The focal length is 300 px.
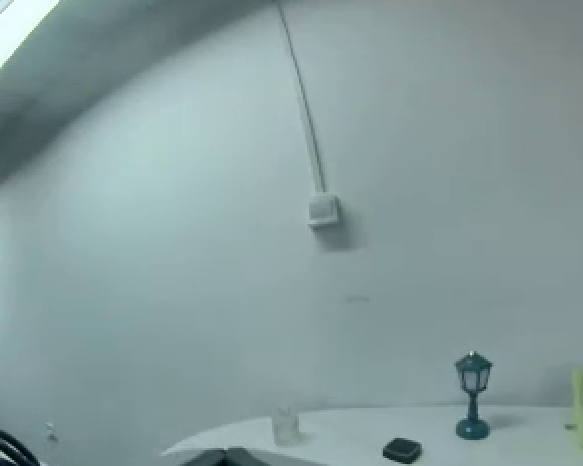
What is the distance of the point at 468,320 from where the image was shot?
798 millimetres

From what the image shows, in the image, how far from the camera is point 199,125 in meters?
1.13

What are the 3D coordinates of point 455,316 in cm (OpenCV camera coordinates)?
(47.2, 21.6, 81.0)

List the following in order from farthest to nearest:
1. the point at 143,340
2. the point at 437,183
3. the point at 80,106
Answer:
1. the point at 80,106
2. the point at 143,340
3. the point at 437,183

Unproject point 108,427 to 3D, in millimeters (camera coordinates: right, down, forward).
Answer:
(-878, 942, 1073)

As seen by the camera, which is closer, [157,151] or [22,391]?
[157,151]

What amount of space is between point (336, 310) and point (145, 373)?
83.3 cm

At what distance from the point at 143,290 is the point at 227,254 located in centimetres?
41.7

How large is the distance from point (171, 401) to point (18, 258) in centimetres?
150.0

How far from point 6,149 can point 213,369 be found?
2.37 m

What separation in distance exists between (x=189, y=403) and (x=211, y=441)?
0.39m

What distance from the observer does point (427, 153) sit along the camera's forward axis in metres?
0.89

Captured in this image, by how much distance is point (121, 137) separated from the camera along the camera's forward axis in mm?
1257

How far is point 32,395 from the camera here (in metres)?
1.29

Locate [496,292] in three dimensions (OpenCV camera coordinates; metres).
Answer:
(0.585, 0.141, 0.791)

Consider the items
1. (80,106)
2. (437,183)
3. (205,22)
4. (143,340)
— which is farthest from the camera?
(80,106)

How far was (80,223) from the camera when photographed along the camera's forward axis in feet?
4.20

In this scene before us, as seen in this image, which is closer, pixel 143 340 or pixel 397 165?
pixel 397 165

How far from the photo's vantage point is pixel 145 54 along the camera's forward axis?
129.6cm

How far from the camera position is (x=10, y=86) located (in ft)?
4.66

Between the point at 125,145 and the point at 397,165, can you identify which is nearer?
the point at 397,165

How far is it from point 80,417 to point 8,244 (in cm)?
134.6

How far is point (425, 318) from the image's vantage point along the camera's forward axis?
0.83 metres
